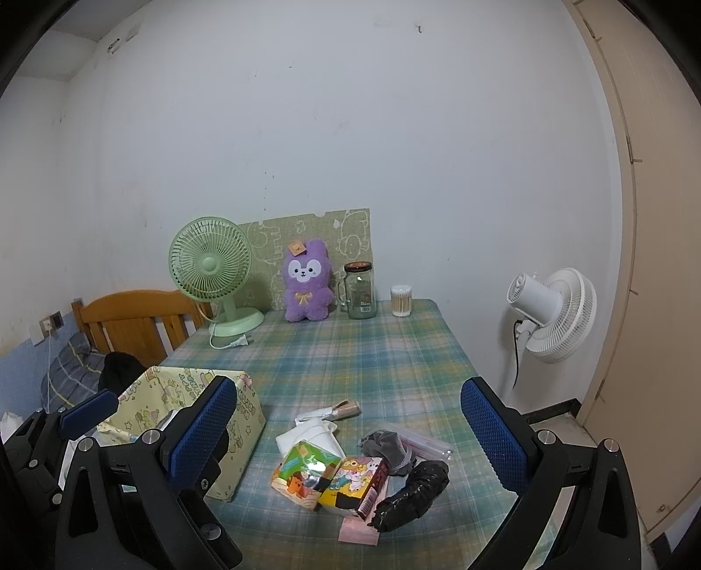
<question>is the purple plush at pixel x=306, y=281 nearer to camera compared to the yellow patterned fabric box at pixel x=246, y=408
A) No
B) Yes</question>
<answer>A</answer>
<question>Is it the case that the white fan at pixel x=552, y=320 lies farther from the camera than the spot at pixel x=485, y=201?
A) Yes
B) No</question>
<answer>B</answer>
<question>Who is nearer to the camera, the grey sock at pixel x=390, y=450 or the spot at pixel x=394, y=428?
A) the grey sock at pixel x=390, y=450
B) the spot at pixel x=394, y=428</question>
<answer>A</answer>
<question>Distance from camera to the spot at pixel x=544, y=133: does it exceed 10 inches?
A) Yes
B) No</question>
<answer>A</answer>
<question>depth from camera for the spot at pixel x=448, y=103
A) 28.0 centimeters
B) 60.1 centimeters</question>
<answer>B</answer>
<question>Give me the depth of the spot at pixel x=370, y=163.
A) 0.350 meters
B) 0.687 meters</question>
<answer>B</answer>
